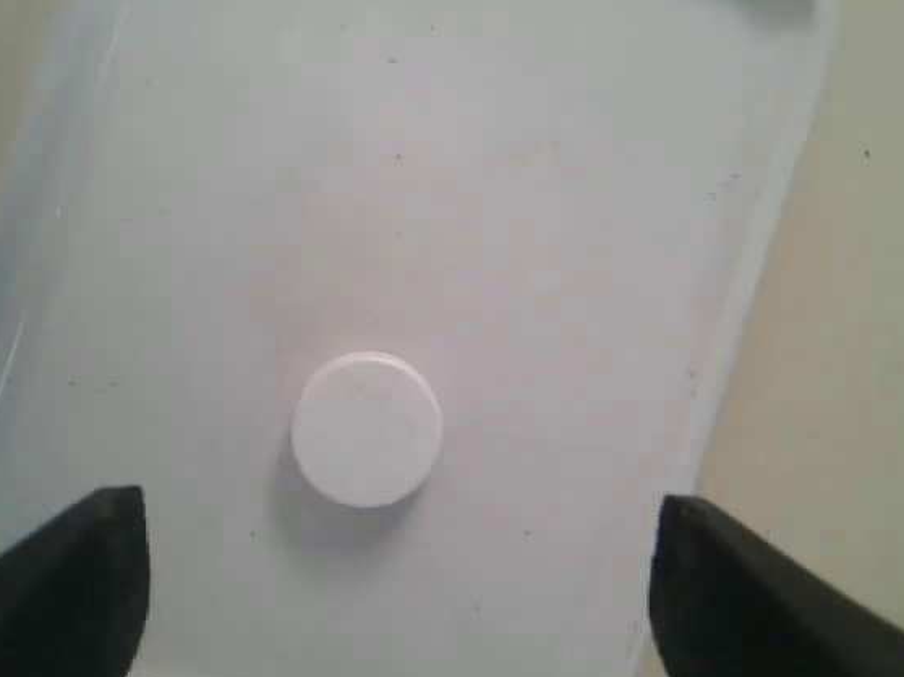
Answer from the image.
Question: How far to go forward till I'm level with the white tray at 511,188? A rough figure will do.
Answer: 117 mm

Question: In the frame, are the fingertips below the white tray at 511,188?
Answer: yes

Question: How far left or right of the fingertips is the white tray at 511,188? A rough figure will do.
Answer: 28 mm right

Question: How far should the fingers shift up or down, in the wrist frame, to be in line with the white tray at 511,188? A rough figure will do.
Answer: 34 mm up

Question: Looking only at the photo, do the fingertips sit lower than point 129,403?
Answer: yes

